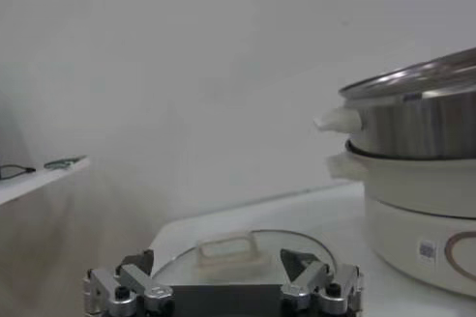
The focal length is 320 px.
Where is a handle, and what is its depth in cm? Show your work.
Pixel: (341, 120)
Edges: (319, 117), (361, 122)
Size in pixels = √((361 − 319)² + (122 − 117)²) = 42 px
Real size ≈ 4.8 cm
Depth = focal length × real size / size in pixels = 320 × 4.8 / 42 = 36.6 cm
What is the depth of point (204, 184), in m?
0.755
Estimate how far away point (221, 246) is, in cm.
46.2
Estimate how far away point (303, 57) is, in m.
0.643
